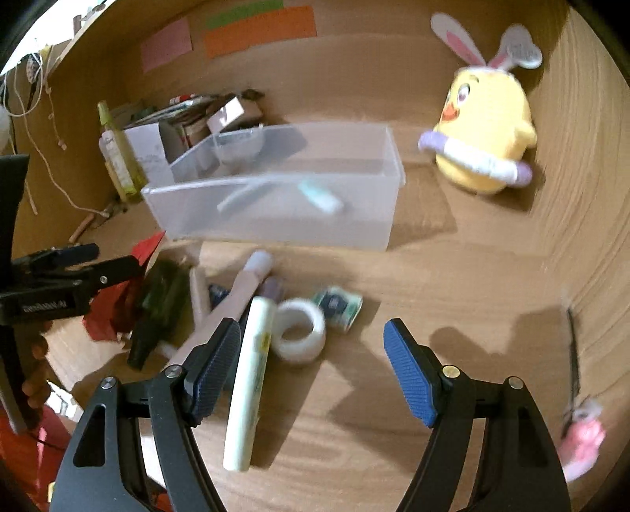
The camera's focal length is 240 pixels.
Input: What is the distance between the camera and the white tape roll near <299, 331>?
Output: About 6.6 inches.
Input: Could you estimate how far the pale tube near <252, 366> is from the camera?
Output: About 4.8 inches.
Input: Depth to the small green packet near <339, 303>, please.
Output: About 6.6 inches.
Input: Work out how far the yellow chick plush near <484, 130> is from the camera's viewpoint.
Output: About 7.2 inches.
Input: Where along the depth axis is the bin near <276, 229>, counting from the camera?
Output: About 8.8 inches.
